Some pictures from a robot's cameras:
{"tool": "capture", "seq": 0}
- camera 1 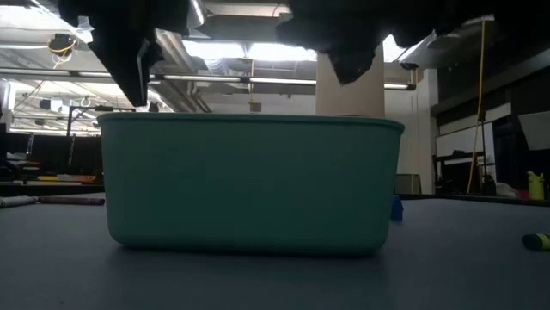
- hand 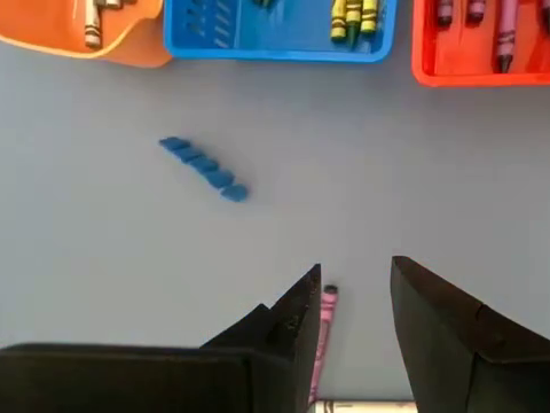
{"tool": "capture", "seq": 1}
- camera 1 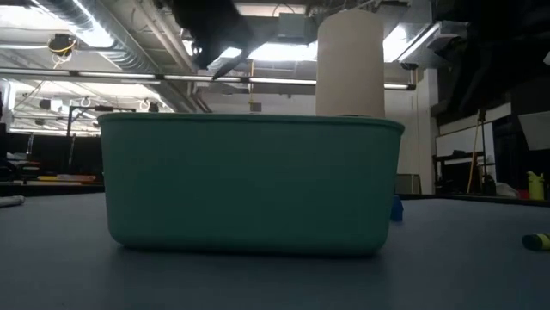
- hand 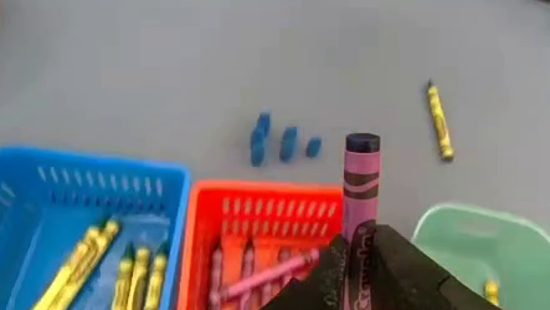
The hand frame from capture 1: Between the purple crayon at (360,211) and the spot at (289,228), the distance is 7.5 inches.
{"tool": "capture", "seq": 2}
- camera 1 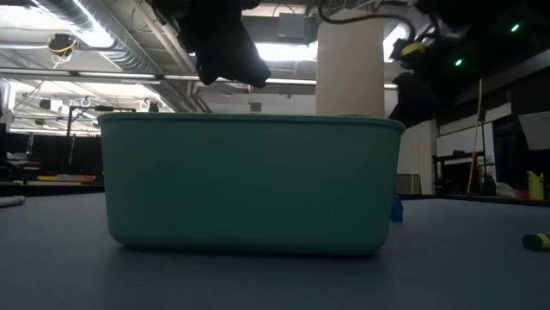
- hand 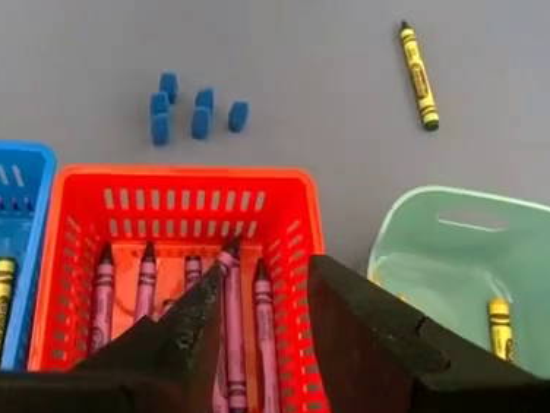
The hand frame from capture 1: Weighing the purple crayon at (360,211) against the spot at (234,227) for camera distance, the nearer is the purple crayon at (360,211).
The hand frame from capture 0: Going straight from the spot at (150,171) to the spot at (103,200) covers 1.8 inches.
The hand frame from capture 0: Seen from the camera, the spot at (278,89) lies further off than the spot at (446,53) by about 1.4 inches.
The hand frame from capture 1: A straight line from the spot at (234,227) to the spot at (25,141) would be 6.7 inches long.
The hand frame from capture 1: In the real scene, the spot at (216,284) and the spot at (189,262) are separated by 2.0 inches, point to point.
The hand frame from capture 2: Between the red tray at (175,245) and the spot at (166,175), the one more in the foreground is the spot at (166,175).
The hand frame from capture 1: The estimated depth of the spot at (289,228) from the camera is 11.0 inches.
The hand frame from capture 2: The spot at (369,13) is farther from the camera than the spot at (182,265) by 4.3 inches.
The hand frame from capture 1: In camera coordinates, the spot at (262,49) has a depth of 15.3 inches.
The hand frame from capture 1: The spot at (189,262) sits 8.6 inches from the camera.
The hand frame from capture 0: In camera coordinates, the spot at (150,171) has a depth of 10.5 inches.
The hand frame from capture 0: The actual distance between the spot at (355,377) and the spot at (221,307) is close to 4.0 inches.
